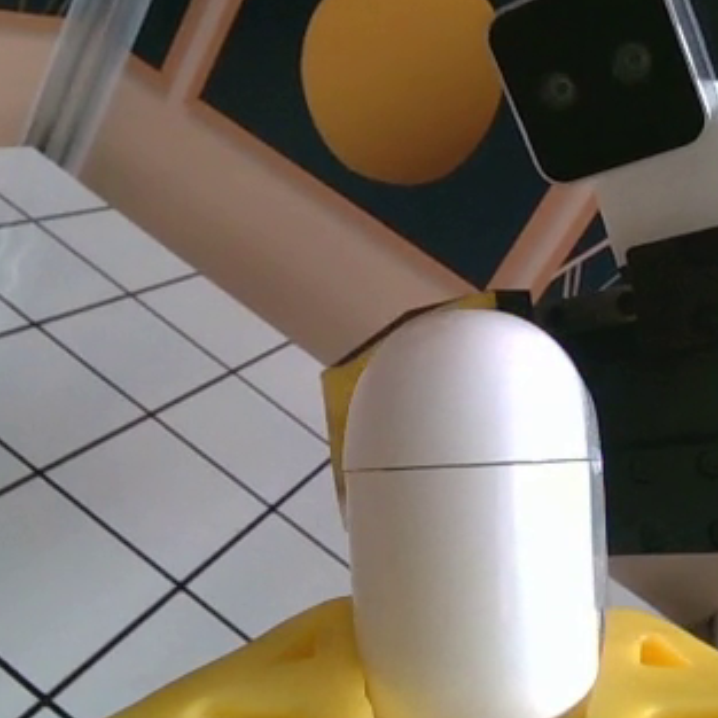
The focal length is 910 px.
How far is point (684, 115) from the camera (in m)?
0.185
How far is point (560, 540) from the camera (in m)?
0.072
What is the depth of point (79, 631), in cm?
42.1
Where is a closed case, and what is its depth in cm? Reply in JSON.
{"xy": [471, 560], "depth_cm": 6.9}
